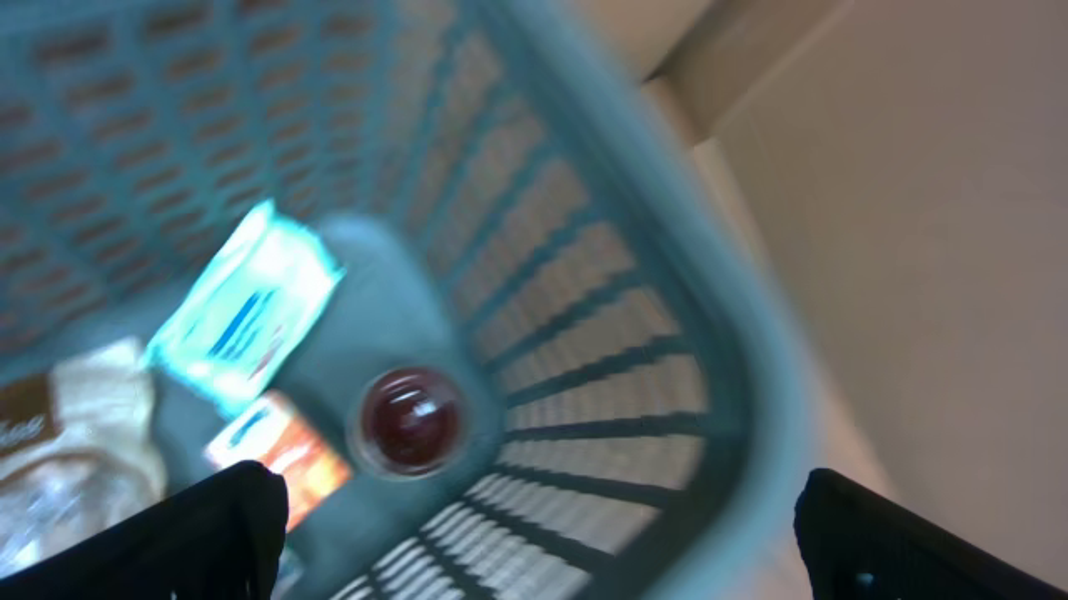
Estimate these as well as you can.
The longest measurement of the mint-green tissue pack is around 12.3 cm.
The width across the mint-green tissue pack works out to 7.0 cm.
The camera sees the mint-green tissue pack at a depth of 34.6 cm.
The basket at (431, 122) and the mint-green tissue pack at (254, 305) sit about 16.6 cm from each other.
